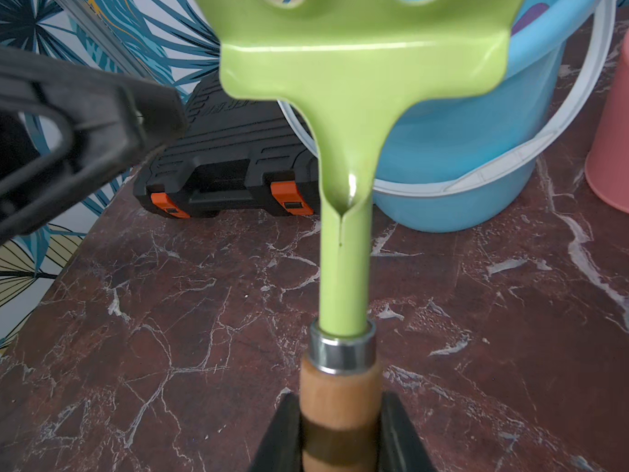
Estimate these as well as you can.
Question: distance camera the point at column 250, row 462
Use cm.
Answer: Around 28.7 cm.

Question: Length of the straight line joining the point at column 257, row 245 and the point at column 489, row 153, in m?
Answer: roughly 0.303 m

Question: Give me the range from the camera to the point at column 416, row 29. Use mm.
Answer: 68 mm from the camera.

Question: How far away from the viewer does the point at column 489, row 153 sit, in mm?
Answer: 202 mm or so.

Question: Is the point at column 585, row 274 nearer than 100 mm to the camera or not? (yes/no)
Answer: no

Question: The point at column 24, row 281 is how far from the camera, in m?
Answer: Roughly 0.640 m from the viewpoint.

